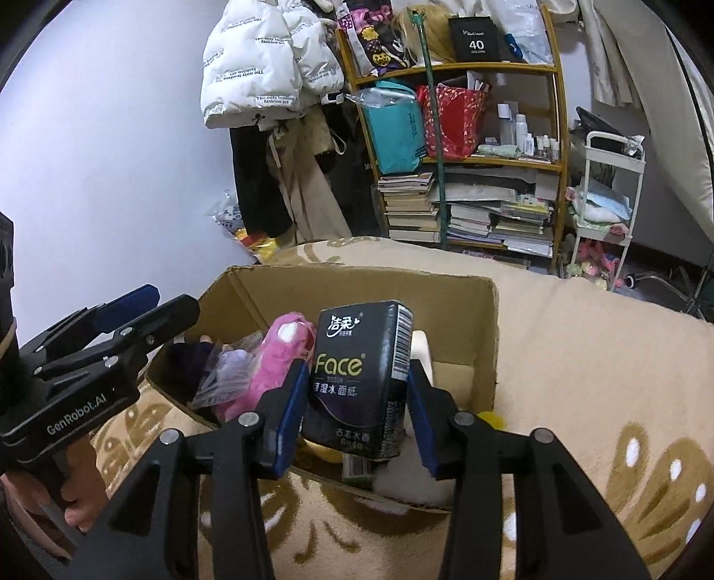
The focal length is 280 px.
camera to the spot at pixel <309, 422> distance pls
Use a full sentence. The spot at pixel <309, 422> has a depth from the camera of 4.4in.
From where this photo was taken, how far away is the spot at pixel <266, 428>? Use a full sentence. Along the camera's viewing axis, the spot at pixel <266, 428> is 3.0in out.
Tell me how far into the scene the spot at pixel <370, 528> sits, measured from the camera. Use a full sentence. Judging by eye, the spot at pixel <370, 528> is 6.2in from the camera.
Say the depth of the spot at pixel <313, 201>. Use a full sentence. The range from the camera to the spot at pixel <313, 201> is 40.7in.
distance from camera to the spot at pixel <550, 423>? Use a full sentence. Along the camera's viewing axis, the spot at pixel <550, 423> is 7.0in out.
